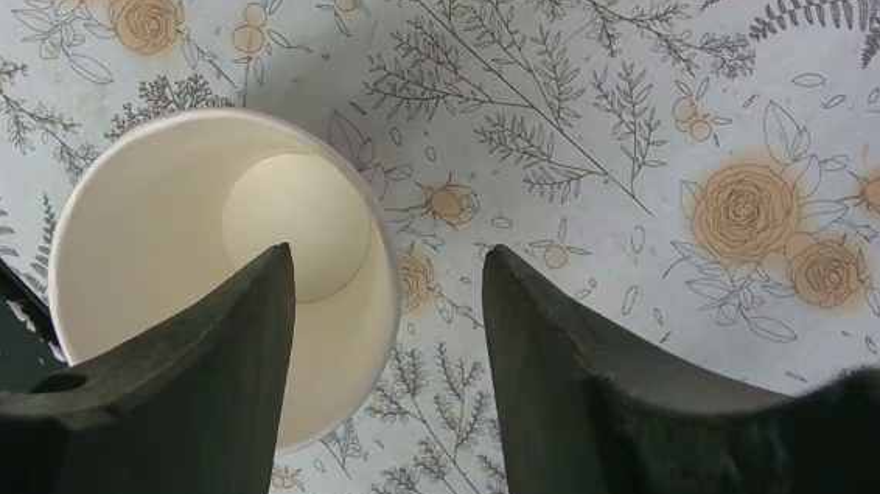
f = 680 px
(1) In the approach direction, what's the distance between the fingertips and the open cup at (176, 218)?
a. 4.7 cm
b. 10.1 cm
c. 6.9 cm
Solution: a
